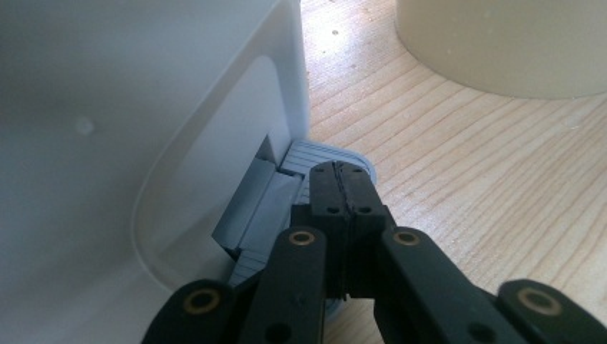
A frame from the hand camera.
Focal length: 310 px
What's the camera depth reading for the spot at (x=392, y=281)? 63 millimetres from the camera.
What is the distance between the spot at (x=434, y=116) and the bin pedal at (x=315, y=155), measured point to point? Roughly 66 millimetres.
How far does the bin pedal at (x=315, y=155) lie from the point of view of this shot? It's 117 millimetres away.
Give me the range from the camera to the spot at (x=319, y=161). 114 millimetres, roughly.
